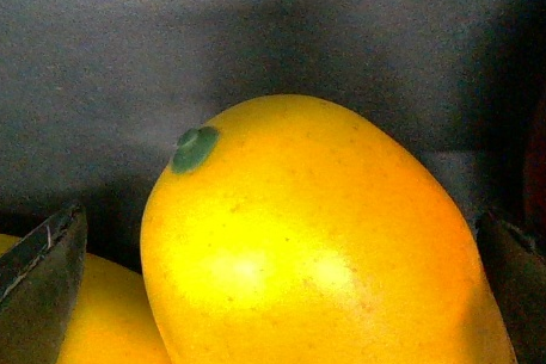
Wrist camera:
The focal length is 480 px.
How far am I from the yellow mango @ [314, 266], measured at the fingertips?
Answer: Roughly 33 millimetres
